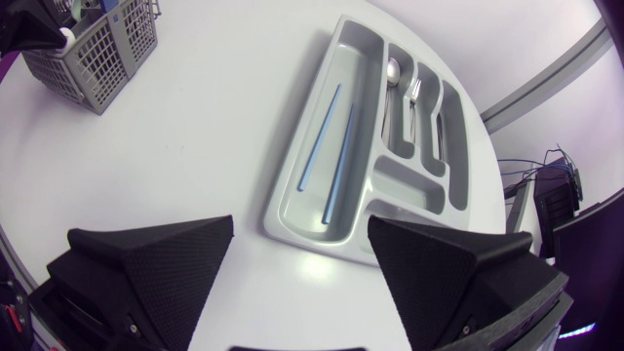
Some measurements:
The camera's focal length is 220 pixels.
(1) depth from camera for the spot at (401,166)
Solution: 24.9 centimeters
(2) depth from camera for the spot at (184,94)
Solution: 24.0 centimeters
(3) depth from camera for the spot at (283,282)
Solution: 20.3 centimeters
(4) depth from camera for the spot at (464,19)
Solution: 43.2 centimeters
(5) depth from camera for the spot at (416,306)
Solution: 5.6 centimeters
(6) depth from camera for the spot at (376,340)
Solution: 20.1 centimeters
